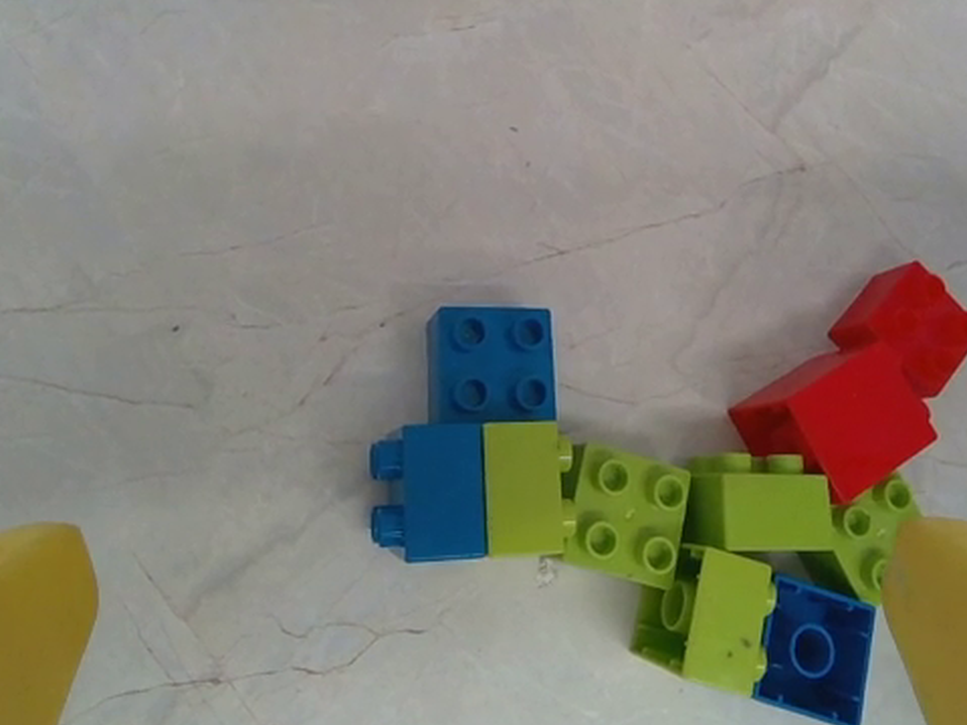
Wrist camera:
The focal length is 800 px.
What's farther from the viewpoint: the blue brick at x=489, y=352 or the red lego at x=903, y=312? The red lego
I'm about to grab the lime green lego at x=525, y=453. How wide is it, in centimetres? About 1.9 centimeters
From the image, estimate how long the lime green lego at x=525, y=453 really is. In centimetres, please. About 3.1 centimeters
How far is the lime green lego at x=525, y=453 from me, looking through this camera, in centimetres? About 19.4 centimeters
